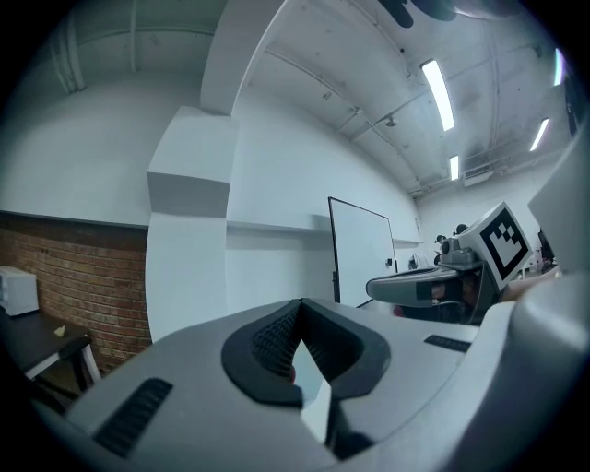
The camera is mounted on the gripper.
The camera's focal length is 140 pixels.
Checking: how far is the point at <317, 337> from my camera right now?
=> 8.2 centimeters
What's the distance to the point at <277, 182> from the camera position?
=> 100.5 centimeters
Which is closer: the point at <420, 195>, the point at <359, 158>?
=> the point at <359, 158>
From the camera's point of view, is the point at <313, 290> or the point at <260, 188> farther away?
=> the point at <313, 290>
